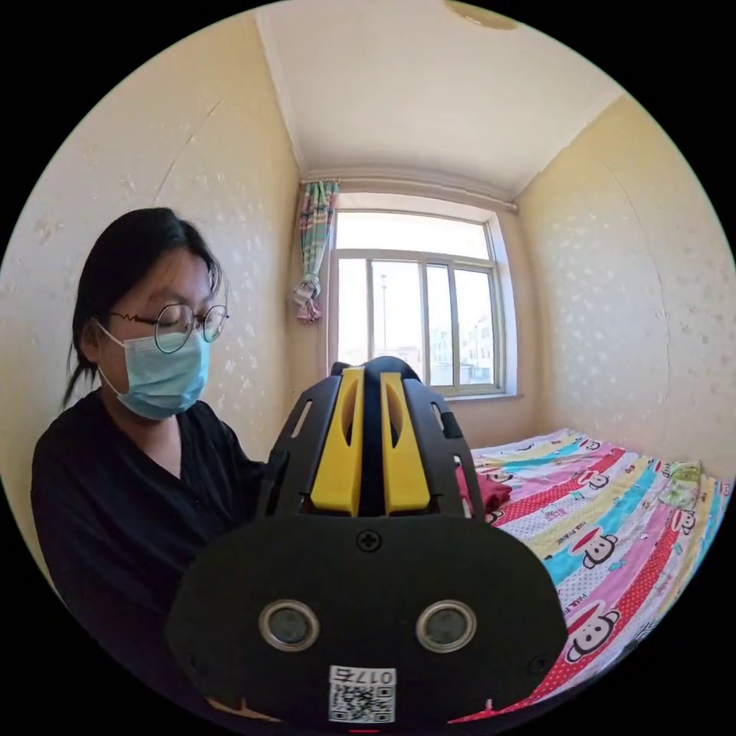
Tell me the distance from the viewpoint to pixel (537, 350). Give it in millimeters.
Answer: Approx. 1836 millimeters
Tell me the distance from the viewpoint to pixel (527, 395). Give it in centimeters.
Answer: Approx. 185.6 centimeters
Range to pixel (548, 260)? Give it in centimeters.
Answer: Approx. 152.2 centimeters
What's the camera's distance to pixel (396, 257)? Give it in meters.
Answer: Approx. 1.989 meters
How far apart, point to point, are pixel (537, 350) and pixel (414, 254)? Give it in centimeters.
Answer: Approx. 161.9 centimeters
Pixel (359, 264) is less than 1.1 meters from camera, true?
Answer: No
